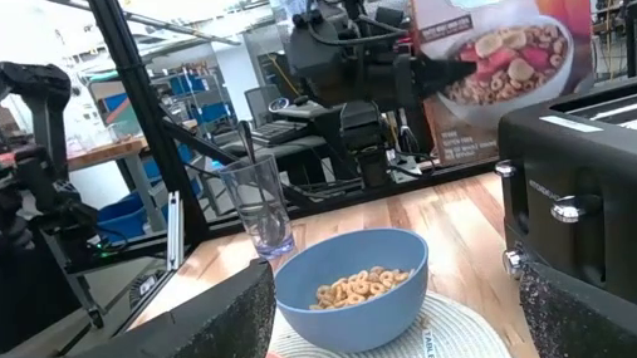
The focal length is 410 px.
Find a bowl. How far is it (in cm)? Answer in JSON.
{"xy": [353, 328], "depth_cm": 31.9}
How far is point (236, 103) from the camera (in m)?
4.64
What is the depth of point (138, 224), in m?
2.39
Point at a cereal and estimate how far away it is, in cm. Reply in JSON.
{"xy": [359, 288], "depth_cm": 38.5}
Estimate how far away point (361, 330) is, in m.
0.32
